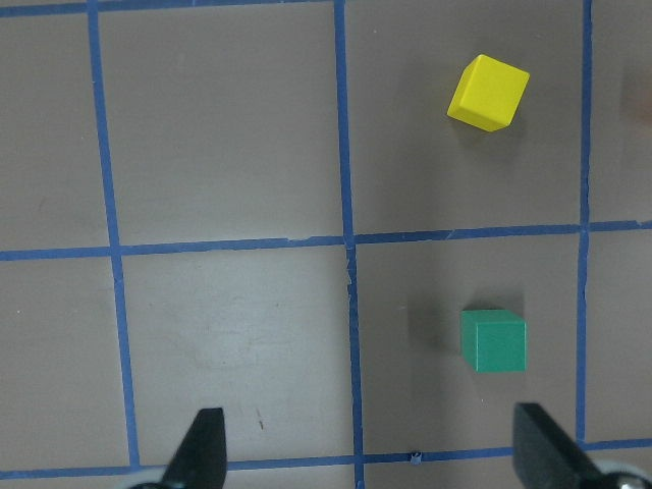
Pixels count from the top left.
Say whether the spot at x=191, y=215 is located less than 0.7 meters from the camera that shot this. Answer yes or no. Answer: Yes.
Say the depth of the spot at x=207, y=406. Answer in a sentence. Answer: The depth is 0.506 meters.
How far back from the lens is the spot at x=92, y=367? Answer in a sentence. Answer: It's 0.500 meters away.
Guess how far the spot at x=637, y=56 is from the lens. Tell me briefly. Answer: 0.469 meters, roughly.
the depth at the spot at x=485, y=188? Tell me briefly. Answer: Around 0.482 meters.
